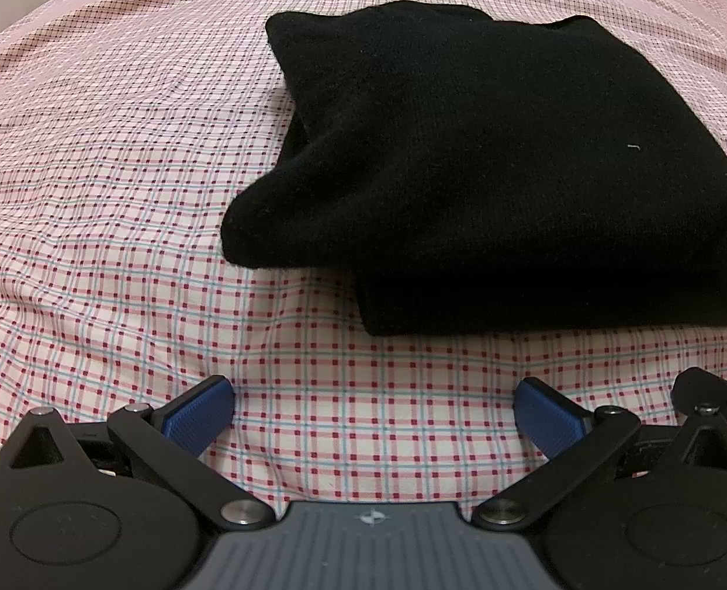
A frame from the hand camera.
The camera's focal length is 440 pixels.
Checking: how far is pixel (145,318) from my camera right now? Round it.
6 inches.
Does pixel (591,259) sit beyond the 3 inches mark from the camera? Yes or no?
Yes.
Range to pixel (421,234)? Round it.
5 inches.
